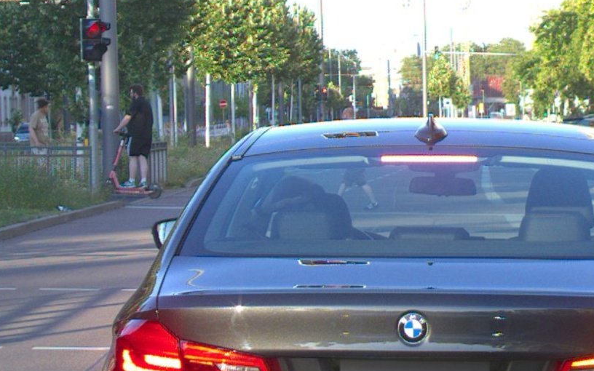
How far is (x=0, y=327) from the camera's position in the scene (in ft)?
56.3

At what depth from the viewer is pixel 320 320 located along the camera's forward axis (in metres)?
6.17

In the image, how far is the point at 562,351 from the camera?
6050 mm

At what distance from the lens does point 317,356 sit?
6.10m
